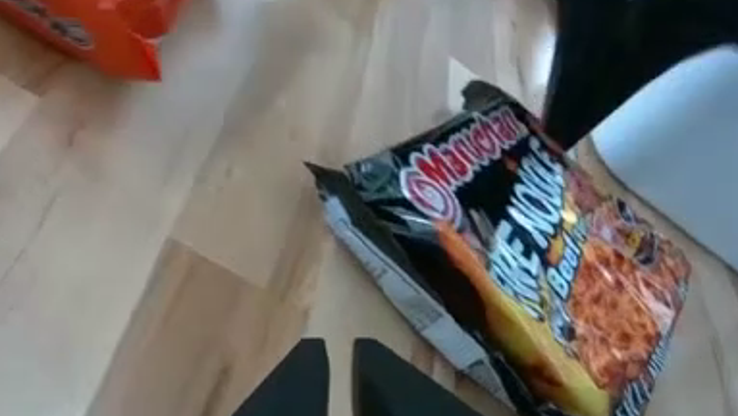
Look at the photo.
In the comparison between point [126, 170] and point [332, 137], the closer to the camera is point [126, 170].
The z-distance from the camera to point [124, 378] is 124 millimeters.
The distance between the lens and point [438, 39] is 328 millimeters.
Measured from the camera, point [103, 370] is 122 millimeters away.
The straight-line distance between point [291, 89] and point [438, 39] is 129 millimeters.
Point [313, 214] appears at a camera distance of 192 millimeters.
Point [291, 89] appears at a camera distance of 224 millimeters.
